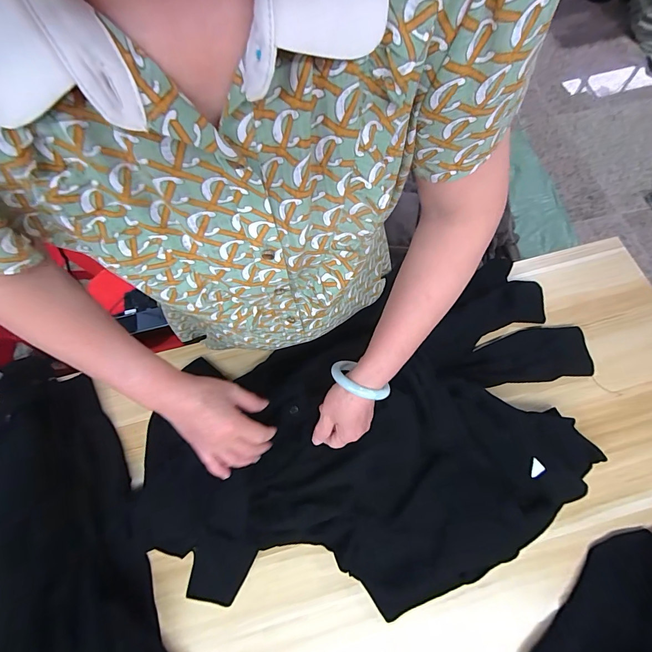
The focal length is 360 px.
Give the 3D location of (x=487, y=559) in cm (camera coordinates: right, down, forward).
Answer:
(20.8, 30.2, 46.6)

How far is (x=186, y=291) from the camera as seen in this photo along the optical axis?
11.24 inches

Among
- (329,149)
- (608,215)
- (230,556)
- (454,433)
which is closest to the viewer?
(329,149)

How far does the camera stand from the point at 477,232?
1.044 ft

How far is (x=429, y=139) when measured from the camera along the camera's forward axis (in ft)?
0.787

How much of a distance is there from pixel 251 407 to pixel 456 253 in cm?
28.3

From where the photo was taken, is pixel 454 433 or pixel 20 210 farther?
pixel 454 433

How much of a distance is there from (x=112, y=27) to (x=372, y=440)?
40.7 centimetres

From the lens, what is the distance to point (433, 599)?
46.2 centimetres

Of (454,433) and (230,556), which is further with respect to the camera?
(230,556)

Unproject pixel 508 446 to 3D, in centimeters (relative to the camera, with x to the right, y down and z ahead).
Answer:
(22.7, 15.0, 45.0)

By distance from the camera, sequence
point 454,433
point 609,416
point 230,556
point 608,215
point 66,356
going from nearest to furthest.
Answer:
point 66,356 < point 454,433 < point 230,556 < point 609,416 < point 608,215

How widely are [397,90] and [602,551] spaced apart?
62.0 cm

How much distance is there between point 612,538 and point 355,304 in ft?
1.564

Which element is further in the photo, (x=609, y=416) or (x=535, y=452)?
(x=609, y=416)

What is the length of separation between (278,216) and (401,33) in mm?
118

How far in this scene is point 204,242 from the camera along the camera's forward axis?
9.76 inches

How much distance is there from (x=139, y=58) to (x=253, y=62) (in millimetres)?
52

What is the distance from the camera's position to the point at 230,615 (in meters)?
0.472

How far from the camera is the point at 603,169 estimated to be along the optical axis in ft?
5.570

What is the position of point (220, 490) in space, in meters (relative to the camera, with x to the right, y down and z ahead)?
(-0.130, 0.204, 0.448)

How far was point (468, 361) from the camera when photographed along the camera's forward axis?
0.589m

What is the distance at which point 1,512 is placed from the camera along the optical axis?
0.443 m
